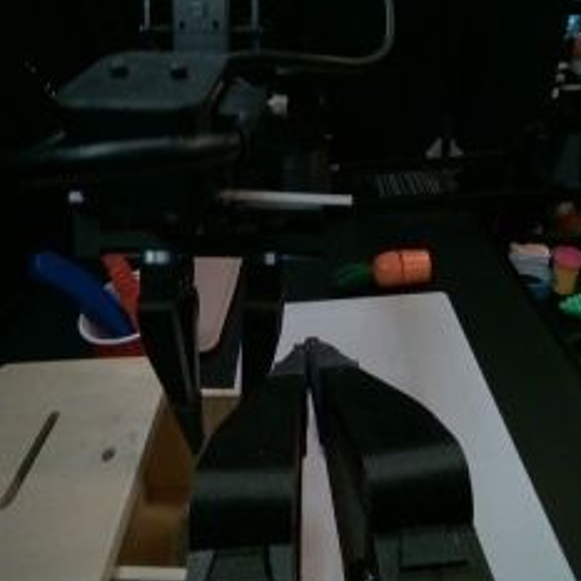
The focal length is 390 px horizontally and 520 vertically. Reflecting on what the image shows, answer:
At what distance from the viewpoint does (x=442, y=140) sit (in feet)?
2.559

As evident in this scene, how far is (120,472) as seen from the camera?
214 mm

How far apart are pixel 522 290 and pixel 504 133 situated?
435 millimetres

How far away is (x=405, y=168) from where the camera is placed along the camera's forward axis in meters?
0.762

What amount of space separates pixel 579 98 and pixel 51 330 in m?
0.858

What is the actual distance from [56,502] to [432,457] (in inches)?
8.20

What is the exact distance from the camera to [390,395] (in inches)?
3.73

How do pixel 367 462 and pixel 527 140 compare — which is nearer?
pixel 367 462

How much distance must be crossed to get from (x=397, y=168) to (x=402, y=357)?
17.26 inches

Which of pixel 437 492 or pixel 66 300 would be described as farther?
pixel 66 300

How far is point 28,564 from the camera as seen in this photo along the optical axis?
0.598 ft

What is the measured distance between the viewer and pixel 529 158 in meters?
0.695

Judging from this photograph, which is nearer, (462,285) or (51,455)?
(51,455)

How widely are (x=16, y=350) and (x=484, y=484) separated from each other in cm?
51.9

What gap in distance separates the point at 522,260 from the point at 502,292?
30.1 centimetres

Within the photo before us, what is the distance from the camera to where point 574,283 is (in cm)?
65.8

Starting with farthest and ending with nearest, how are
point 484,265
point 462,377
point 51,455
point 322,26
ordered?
point 322,26 > point 484,265 > point 462,377 > point 51,455

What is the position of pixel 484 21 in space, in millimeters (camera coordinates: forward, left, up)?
(706, -359, 372)

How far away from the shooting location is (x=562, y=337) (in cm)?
40.5

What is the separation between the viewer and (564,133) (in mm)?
630

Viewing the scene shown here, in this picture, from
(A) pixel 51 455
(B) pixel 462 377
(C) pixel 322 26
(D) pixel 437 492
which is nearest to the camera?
(D) pixel 437 492

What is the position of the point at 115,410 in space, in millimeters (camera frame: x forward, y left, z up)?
(246, 110, -57)

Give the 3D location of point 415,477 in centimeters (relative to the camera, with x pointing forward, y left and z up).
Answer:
(7.1, -2.3, -2.6)
